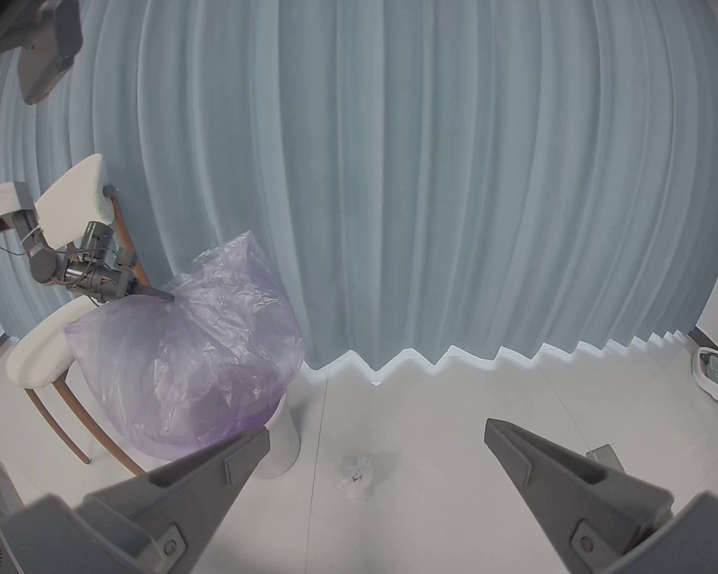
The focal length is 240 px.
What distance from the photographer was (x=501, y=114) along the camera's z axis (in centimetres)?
40.7

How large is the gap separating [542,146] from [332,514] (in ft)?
3.181

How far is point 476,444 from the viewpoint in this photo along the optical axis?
47.6 cm

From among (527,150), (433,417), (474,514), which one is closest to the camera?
(474,514)

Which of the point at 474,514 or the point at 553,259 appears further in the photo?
the point at 553,259

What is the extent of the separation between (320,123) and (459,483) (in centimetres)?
87.8

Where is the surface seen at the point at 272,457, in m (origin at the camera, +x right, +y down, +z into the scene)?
(-0.202, 0.372, 0.433)

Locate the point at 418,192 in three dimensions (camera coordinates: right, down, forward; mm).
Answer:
(135, -224, 528)

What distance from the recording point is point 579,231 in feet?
1.610

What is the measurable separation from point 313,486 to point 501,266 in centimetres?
74.7

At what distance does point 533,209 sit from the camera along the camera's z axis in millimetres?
495

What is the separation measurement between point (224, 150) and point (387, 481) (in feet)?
2.845

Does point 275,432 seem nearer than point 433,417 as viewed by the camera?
Yes

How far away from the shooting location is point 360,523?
35.5 centimetres

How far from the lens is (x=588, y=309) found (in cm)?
59.4

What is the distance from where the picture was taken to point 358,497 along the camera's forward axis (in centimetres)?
40.8

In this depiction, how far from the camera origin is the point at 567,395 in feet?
1.737

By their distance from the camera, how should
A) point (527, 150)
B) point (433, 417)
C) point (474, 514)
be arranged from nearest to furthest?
point (474, 514) < point (527, 150) < point (433, 417)

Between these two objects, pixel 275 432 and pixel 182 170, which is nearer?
pixel 275 432

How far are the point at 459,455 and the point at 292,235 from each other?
0.677 meters

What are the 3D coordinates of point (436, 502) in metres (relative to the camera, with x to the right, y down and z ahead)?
(0.164, 0.469, 0.373)

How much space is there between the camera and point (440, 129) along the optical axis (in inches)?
17.81

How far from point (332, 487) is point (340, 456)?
82 mm
